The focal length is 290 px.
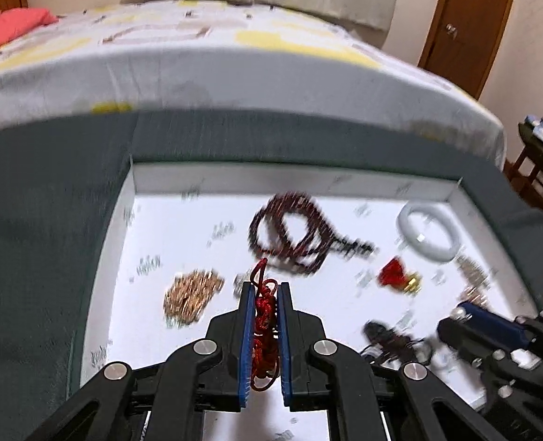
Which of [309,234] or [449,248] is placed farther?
[449,248]

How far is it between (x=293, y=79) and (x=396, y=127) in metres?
0.205

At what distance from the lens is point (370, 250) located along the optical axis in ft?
0.709

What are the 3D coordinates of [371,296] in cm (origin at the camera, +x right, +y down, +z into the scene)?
(6.9, 5.2, 18.7)

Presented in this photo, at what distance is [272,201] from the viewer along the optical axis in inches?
8.55

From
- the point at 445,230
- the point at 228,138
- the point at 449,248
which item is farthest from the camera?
the point at 228,138

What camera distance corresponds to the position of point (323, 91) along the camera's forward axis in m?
0.416

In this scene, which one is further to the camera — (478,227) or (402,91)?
(402,91)

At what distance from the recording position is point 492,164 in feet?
1.578

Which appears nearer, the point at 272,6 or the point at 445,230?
the point at 445,230

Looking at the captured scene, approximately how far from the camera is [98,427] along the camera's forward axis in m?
0.041

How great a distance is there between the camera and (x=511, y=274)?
196 millimetres

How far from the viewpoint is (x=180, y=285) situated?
0.163 metres

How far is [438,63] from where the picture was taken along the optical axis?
1712 mm

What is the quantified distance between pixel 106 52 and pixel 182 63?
13.3 centimetres

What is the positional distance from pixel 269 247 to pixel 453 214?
0.217m

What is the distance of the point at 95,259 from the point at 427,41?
2.358 m

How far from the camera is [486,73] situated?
1.771 metres

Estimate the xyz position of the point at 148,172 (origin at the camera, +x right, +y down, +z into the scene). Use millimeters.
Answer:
(-95, -38, 208)

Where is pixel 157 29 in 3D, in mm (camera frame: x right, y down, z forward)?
(-251, -424, 504)

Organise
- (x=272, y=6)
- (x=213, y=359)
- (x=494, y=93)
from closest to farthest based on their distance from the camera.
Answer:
(x=213, y=359) < (x=272, y=6) < (x=494, y=93)

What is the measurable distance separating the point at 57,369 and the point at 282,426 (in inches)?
5.05

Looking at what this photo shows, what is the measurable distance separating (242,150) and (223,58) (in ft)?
0.567
